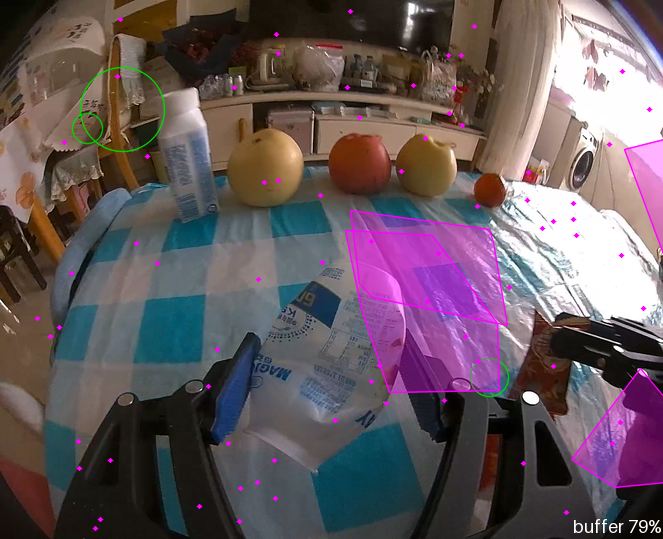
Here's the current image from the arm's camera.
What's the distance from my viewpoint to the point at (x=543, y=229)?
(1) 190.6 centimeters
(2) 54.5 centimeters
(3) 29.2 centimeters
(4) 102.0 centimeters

3

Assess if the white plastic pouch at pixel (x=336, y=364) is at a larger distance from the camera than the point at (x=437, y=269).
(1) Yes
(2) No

2

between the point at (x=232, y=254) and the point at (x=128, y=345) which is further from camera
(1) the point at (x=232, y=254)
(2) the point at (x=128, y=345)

1

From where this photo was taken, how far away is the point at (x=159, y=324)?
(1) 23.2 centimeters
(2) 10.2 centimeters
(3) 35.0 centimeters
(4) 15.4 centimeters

4

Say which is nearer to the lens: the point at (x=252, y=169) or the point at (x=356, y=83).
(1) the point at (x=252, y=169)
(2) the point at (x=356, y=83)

1

